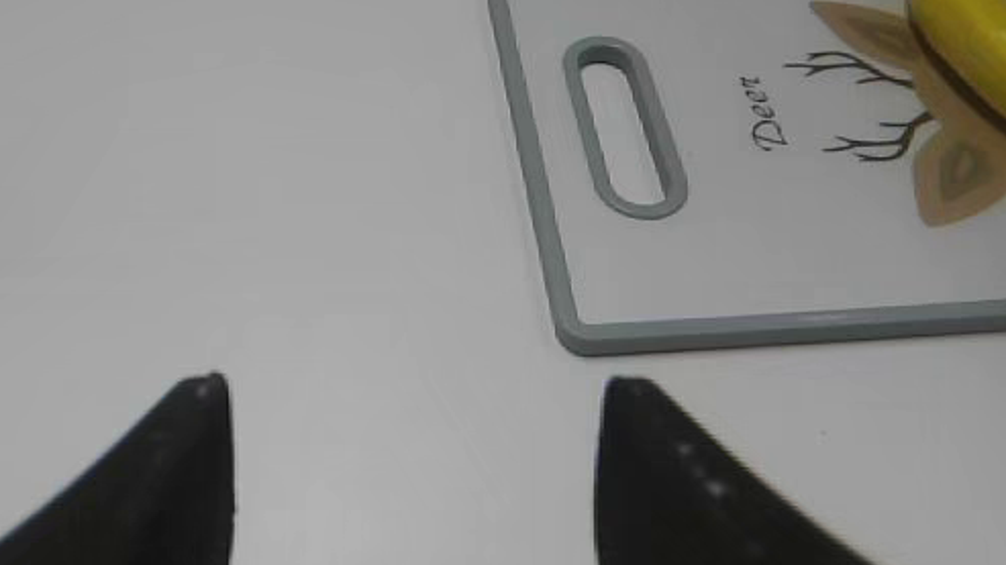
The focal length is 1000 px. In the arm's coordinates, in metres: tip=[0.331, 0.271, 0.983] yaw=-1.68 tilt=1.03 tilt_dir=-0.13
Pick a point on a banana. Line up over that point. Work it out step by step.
Banana: pixel (982, 33)
Spot straight below the gripper: below the image
Offset right in the image ≈ 0.263 m
Offset up in the image ≈ 0.285 m
Image right, in the arm's axes = (cos(yaw), sin(yaw)) = (cos(-1.68), sin(-1.68)) = (-0.109, -0.994)
Image up, in the arm's axes = (-sin(yaw), cos(yaw)) = (0.994, -0.109)
Move = offset right · image right + offset up · image up = 0.263 · (-0.109, -0.994) + 0.285 · (0.994, -0.109) = (0.255, -0.292) m
Target = tip + move = (0.331, 0.271) + (0.255, -0.292) = (0.586, -0.021) m
Distance to move = √(0.255² + (-0.292)²) = 0.388 m
Lined up to begin with (within 0.02 m)? 0.388 ≥ 0.02, so no
